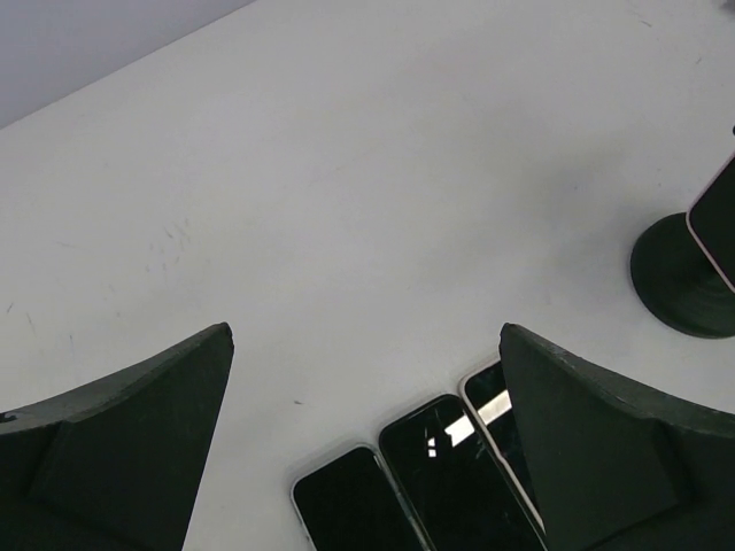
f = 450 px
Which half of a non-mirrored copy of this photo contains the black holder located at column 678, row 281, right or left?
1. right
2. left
1
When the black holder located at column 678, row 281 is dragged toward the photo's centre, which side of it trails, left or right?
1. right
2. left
1
